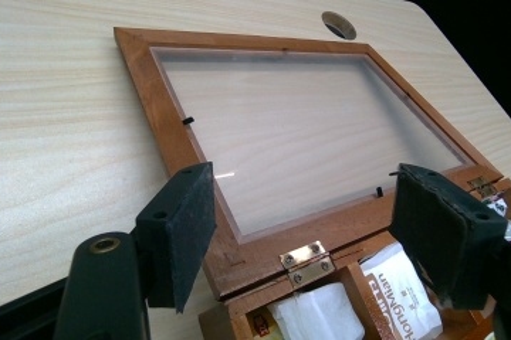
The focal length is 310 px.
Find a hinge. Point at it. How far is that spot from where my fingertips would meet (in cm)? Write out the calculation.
Where the fingertips would meet: at (307, 187), depth ≈ 11.2 cm
Hinge: at (307, 264), depth ≈ 14.0 cm
Ahead = object depth - fingertip depth = 14.0 - 11.2 = 2.8 cm
Right of the fingertips ≈ 0.3 cm
Down from the fingertips ≈ 3.7 cm
Total distance = √(ahead² + right² + down²) = √(2.8² + 0.3² + 3.7²) = 4.6 cm
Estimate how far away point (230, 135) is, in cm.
22.1
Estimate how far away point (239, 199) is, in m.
0.198
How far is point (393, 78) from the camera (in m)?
0.310
